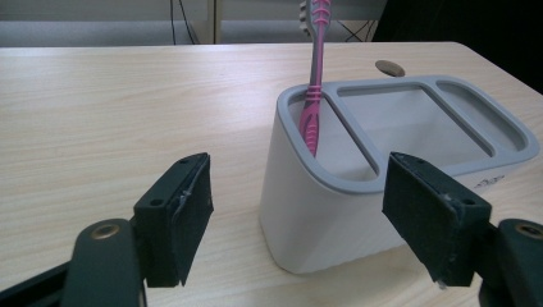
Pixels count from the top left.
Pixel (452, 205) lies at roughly 2.7 in from the camera.
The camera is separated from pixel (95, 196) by 8.4 in.
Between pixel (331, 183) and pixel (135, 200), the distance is 6.6 in.
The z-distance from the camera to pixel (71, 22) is 49.3 in.
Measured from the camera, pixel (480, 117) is 7.3 in away.
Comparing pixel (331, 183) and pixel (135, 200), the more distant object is pixel (135, 200).
